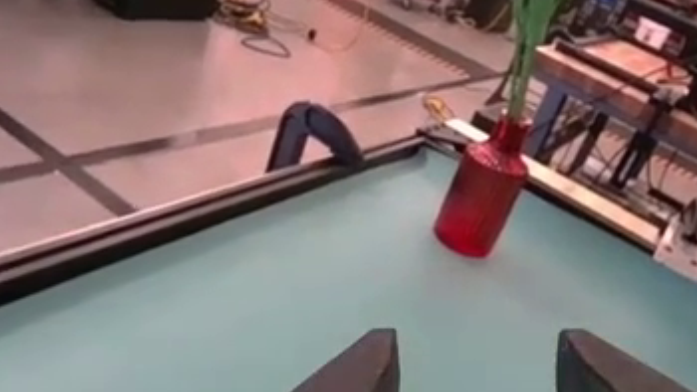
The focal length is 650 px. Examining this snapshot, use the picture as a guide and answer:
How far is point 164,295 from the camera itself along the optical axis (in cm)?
40.7

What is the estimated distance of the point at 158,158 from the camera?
94.96 inches

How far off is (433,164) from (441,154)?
3.5 centimetres

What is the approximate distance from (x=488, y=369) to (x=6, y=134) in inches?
86.84

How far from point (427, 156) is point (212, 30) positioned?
3370 mm

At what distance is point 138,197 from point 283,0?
10.255ft

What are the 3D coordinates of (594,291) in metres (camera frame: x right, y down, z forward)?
(0.227, 0.088, 0.569)

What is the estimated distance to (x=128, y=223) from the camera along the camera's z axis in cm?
44.1

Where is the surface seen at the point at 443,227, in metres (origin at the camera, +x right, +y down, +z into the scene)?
(0.085, 0.029, 0.571)

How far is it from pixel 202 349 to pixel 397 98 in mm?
3552

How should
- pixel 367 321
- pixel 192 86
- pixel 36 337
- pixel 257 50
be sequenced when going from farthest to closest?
1. pixel 257 50
2. pixel 192 86
3. pixel 367 321
4. pixel 36 337

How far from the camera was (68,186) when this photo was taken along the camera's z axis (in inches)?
82.27

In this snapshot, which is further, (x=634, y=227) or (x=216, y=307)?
(x=634, y=227)

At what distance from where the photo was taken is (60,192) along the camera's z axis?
2.06 meters

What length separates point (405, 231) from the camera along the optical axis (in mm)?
564

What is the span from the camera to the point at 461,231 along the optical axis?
560 millimetres

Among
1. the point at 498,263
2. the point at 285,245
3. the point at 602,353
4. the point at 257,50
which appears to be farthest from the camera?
the point at 257,50

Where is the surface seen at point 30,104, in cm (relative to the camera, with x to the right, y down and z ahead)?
(-112.4, -32.0, 248.5)

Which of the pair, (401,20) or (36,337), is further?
(401,20)

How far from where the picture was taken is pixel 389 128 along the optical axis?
3388mm

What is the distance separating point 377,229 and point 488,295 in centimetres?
11.0

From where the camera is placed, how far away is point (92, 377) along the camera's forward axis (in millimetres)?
337

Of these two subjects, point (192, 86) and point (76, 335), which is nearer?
point (76, 335)
